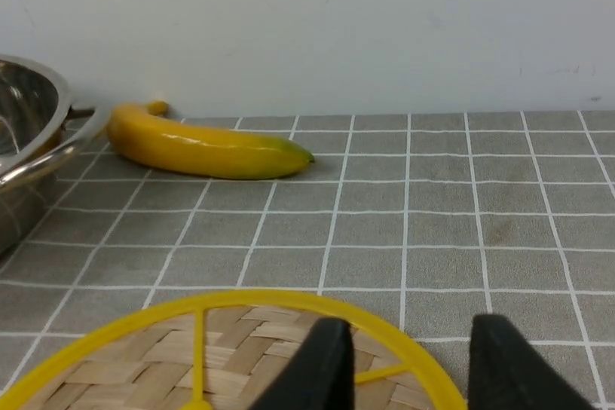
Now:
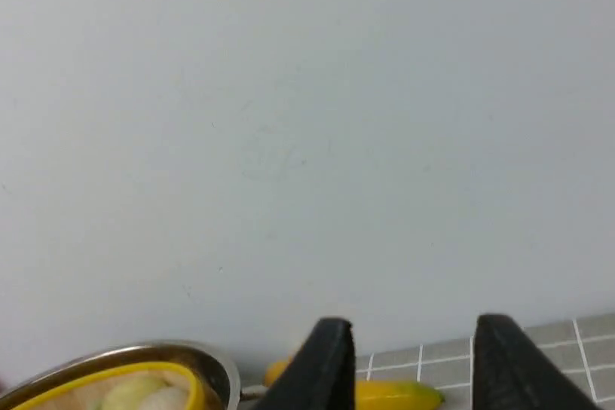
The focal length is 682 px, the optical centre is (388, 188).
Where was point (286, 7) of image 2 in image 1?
out of view
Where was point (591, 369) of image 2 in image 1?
[474, 156]
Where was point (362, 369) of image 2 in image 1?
[226, 129]
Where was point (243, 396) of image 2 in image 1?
[72, 112]
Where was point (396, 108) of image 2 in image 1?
out of view
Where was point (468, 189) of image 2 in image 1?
out of view
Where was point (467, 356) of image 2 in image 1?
[346, 131]
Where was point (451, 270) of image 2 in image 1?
[345, 33]
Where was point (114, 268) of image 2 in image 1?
out of view
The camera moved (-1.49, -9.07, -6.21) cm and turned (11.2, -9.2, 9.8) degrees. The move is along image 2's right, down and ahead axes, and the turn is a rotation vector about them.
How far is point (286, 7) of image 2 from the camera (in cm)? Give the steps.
Same point in image 1: out of view, so can't triangulate
Depth ≈ 54.1 cm
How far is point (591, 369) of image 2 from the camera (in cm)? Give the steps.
Same point in image 1: (474, 156)
Lens distortion: small
Corrected for the turn = (474, 156) rotated by (-11.2, 9.2, -9.8) degrees = (594, 266)
Parallax in y = 266 − 369 = -103 px
Pixels from centre = 266 − 188 = 78 px
Depth = (focal length × move down − pixels from centre × move ahead) ÷ parallax = (682 × (-9.07) − 78 × (-6.21)) ÷ (-103) = (-6185.74 − (-484.38)) ÷ (-103) = -5701.36 ÷ (-103) = 55.4 cm
